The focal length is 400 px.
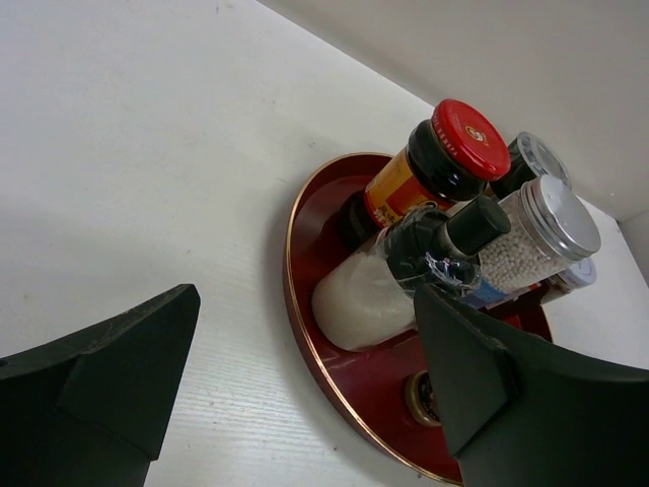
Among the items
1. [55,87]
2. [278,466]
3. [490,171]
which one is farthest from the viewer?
[55,87]

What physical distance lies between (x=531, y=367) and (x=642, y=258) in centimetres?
91.7

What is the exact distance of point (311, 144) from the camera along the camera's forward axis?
1.299 feet

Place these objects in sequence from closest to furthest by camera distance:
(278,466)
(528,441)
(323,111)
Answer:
(528,441) < (278,466) < (323,111)

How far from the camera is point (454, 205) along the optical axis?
28.7 cm

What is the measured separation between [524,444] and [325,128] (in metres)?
0.387

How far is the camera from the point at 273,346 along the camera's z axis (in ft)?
0.882

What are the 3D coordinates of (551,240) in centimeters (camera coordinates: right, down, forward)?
(13.9, -0.5, 23.2)

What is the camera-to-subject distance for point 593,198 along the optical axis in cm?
75.6

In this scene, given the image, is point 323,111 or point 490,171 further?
point 323,111

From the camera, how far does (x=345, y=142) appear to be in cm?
42.7

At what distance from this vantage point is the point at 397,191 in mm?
290

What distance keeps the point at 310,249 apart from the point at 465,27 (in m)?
0.405

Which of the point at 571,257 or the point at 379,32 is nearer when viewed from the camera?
the point at 571,257

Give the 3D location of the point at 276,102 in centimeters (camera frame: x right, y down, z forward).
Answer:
(-4.1, -14.8, 39.9)

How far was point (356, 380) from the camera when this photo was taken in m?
0.285

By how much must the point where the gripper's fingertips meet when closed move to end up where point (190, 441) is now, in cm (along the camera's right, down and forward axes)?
(-6.5, 8.9, 6.6)

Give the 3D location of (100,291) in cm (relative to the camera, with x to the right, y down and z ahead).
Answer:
(-12.7, 2.5, 23.0)

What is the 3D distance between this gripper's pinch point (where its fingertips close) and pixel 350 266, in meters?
0.119

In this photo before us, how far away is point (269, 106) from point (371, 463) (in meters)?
0.323

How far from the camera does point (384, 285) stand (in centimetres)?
23.4

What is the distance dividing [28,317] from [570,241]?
30.3 cm

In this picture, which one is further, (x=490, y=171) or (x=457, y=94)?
(x=457, y=94)

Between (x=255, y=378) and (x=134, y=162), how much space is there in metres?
0.174

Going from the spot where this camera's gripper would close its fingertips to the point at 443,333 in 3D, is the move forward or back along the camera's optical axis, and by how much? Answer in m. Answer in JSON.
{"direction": "back", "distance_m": 0.035}

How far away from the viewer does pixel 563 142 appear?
2.154 ft

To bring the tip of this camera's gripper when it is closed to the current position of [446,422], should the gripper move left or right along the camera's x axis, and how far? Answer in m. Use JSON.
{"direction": "right", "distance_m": 0.042}
